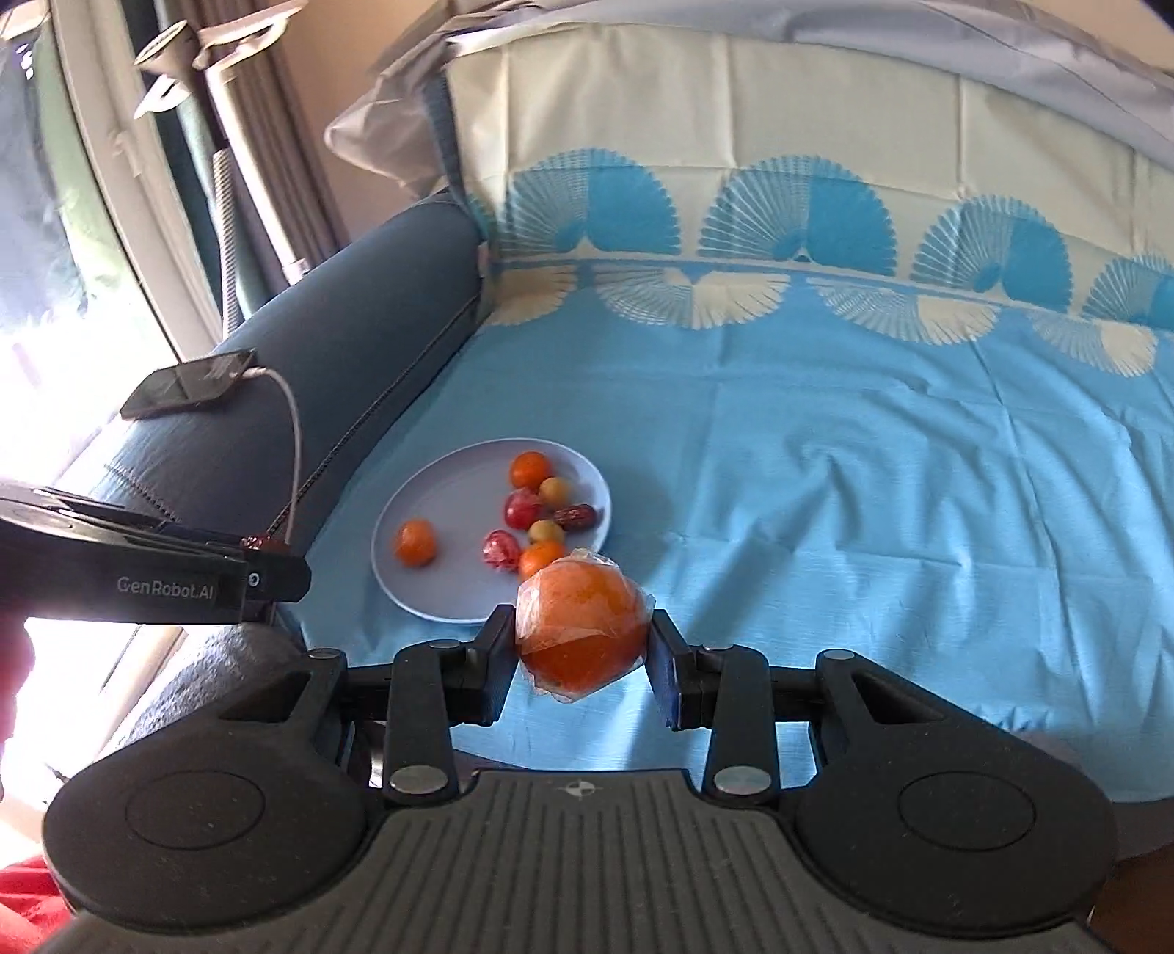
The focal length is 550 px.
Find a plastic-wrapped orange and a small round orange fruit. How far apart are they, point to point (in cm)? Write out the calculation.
Plastic-wrapped orange: at (580, 614), depth ≈ 12.6 cm
Small round orange fruit: at (413, 538), depth ≈ 42.7 cm
Difference in the image plane ≈ 13.6 cm
Depth difference = 42.7 - 12.6 = 30.1 cm
Total distance = √(difference in the image plane² + depth difference²) = √(13.6² + 30.1²) = 33.0 cm
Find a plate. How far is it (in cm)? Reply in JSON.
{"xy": [462, 492], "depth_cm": 48.7}
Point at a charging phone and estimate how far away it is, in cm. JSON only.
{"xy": [185, 385], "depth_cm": 42.0}
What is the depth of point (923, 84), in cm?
45.9
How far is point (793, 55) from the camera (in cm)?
50.0
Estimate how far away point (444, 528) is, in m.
0.462
